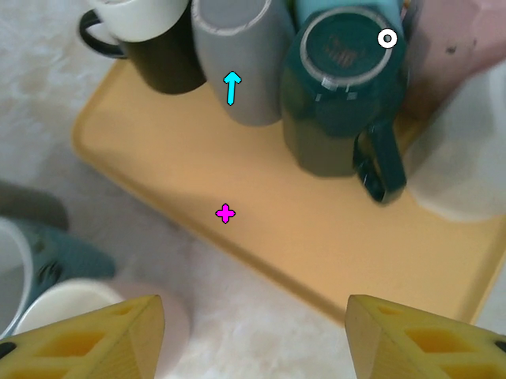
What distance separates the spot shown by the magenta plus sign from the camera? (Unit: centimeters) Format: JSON {"value_cm": 27.0}
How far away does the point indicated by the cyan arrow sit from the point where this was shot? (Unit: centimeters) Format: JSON {"value_cm": 21.9}
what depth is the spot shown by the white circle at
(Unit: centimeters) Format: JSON {"value_cm": 15.8}
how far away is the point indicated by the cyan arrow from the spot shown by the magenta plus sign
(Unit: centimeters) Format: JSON {"value_cm": 11.4}
